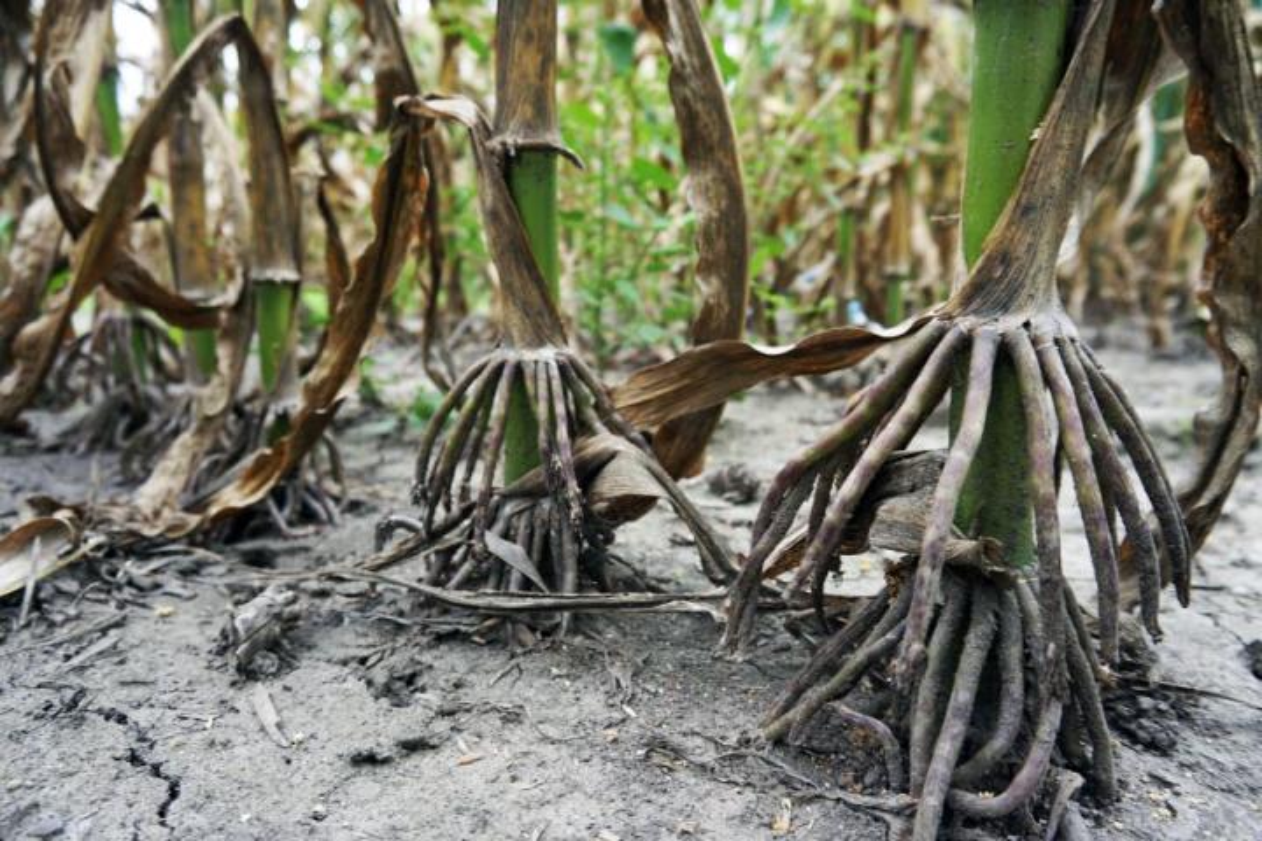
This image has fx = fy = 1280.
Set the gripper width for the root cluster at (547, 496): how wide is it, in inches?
Somewhere near 4.6 in.
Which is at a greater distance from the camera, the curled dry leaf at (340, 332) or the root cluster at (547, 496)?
That would be the curled dry leaf.
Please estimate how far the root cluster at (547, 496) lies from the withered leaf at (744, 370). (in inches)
That's roughly 3.6 in.
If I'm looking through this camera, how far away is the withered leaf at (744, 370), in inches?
The depth is 18.1 in.
